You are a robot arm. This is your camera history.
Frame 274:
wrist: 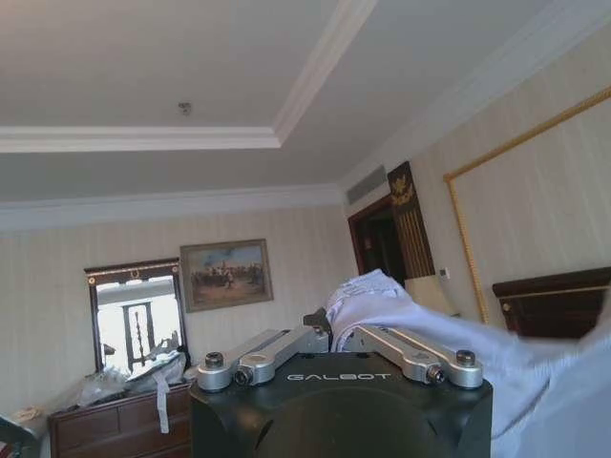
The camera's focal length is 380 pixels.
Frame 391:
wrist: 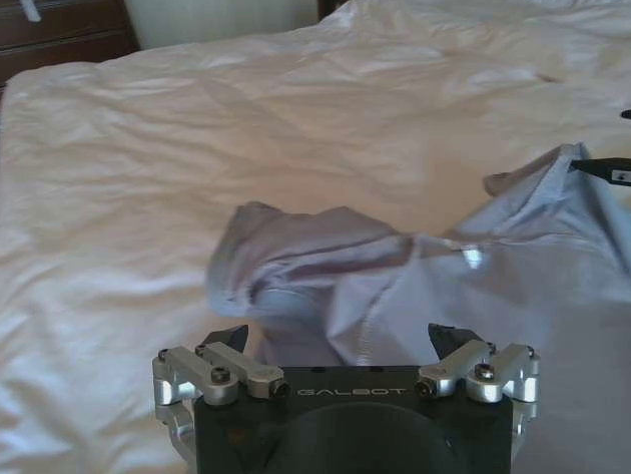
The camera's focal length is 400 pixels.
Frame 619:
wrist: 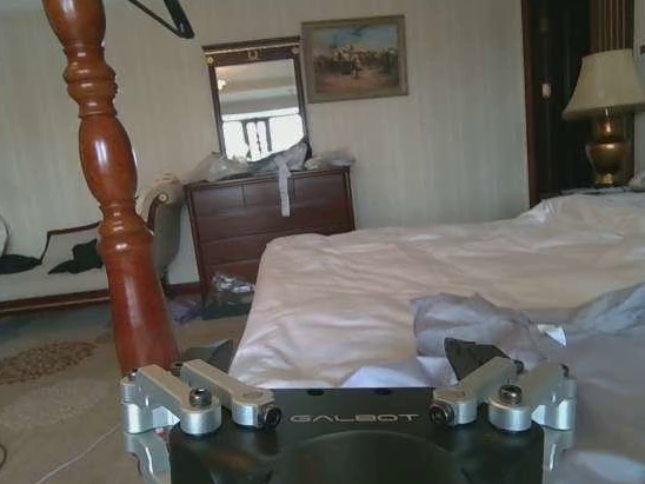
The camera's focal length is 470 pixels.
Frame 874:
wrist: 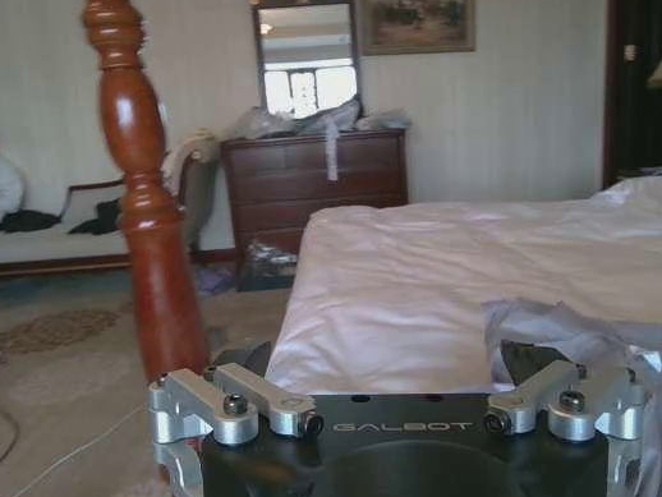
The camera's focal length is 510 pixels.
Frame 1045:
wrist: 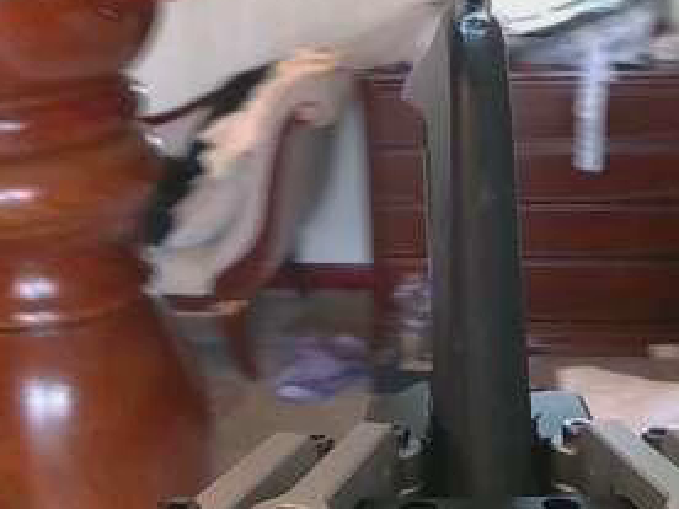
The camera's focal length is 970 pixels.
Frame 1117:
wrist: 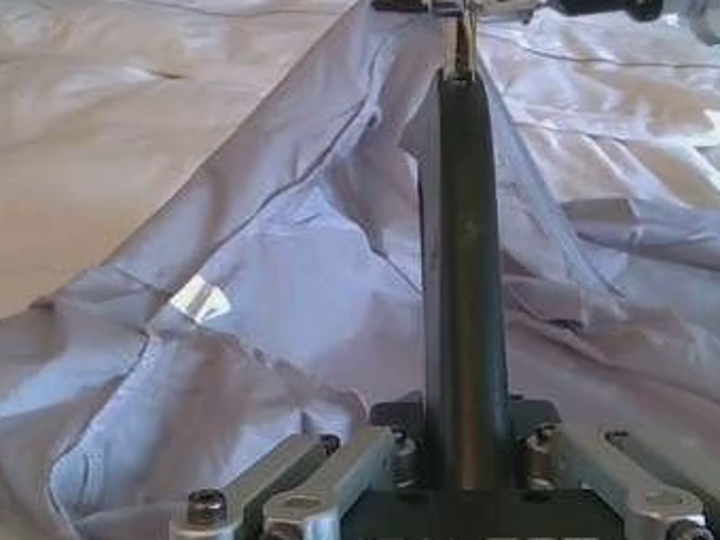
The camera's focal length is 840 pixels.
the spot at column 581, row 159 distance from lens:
0.92 meters
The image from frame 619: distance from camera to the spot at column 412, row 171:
3.87 meters
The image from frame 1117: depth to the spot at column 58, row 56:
1.24 meters
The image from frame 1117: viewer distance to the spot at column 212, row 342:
0.47 meters
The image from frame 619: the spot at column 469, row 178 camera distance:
3.91 meters
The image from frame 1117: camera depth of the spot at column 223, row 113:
1.03 meters
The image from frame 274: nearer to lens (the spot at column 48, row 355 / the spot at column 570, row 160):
the spot at column 570, row 160
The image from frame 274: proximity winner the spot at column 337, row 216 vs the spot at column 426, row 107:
the spot at column 426, row 107
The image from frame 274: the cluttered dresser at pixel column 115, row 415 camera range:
2.58 meters
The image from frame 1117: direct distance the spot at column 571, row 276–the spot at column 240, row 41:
0.75 meters
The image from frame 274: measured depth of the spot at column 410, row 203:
3.11 meters
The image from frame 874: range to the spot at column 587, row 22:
3.48 meters
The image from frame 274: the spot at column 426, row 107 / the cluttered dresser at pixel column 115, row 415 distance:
3.12 meters
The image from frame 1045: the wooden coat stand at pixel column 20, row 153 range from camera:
0.28 meters
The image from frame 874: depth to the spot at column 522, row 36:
3.51 meters
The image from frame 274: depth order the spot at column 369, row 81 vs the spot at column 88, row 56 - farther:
the spot at column 369, row 81
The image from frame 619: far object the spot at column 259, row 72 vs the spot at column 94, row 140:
the spot at column 259, row 72
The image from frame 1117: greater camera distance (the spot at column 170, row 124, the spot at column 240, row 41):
the spot at column 240, row 41
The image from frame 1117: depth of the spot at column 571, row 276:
0.61 meters
